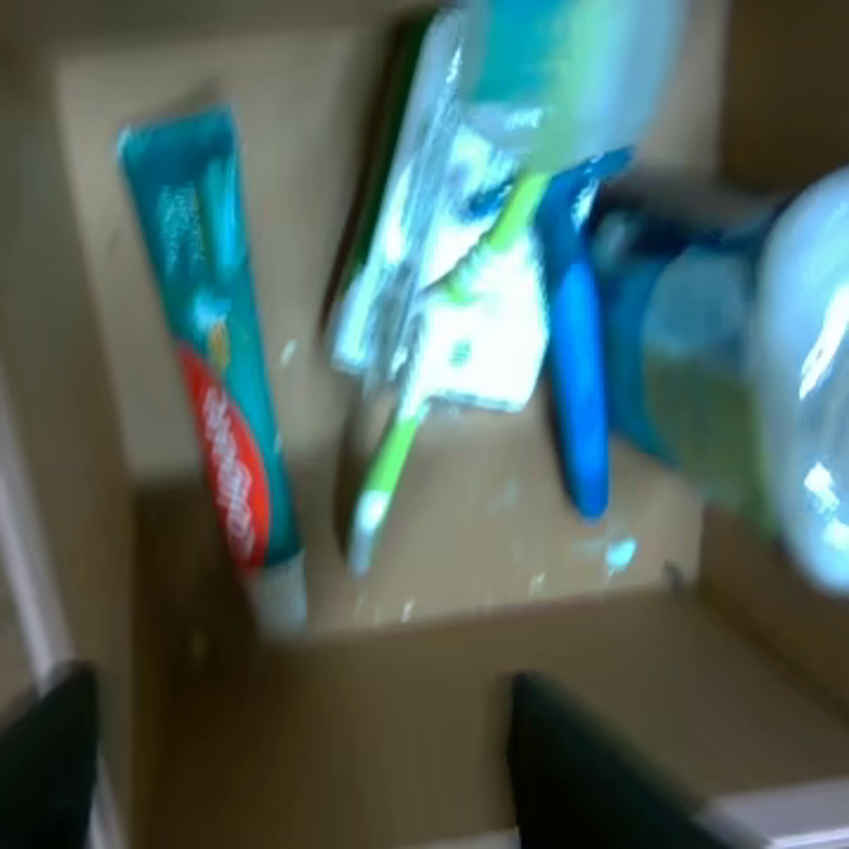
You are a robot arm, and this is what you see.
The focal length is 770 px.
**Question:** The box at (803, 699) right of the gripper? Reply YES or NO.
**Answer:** YES.

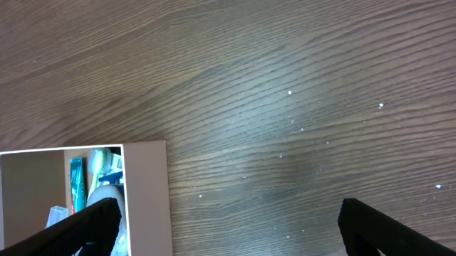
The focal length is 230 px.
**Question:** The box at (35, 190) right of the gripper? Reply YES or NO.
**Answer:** NO.

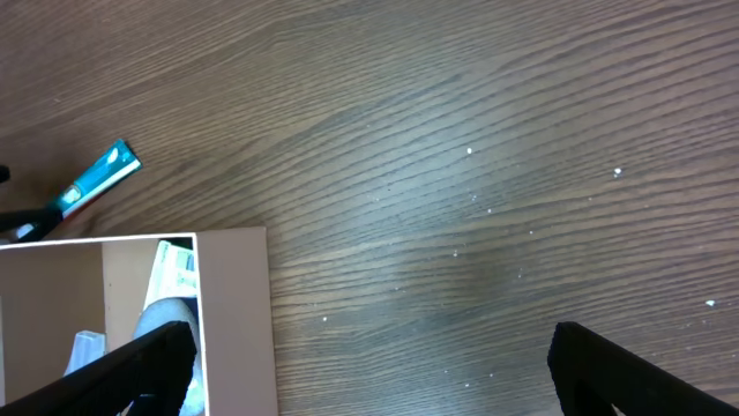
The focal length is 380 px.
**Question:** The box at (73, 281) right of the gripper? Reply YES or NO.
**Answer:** NO.

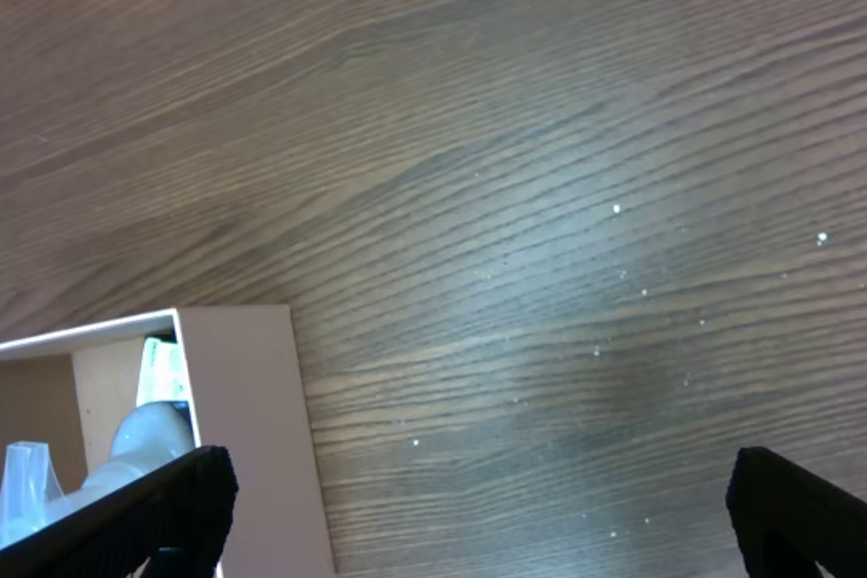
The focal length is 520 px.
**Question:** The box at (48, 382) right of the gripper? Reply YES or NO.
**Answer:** NO.

